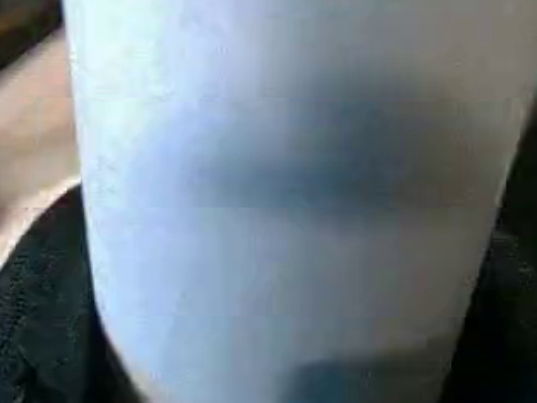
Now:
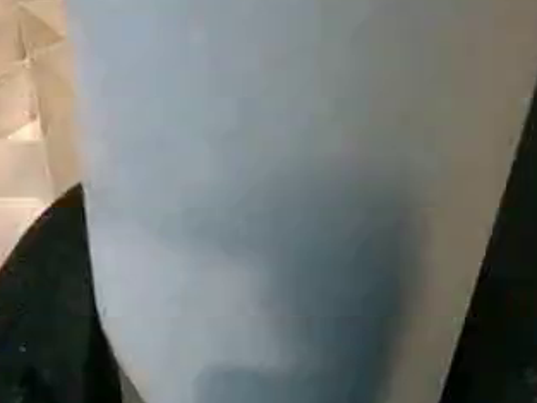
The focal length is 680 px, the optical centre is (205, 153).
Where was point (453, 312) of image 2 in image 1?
on the gripper
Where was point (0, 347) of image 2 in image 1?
on the gripper
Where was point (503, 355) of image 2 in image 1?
on the gripper
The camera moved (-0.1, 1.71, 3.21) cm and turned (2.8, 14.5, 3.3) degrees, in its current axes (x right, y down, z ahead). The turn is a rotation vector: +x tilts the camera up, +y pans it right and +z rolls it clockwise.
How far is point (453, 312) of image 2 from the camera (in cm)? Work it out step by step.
Same point in image 1: it moves with the camera, so can't triangulate
Depth ≈ 6.6 cm
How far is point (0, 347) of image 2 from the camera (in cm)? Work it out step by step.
Same point in image 1: it moves with the camera, so can't triangulate
Depth ≈ 6.2 cm
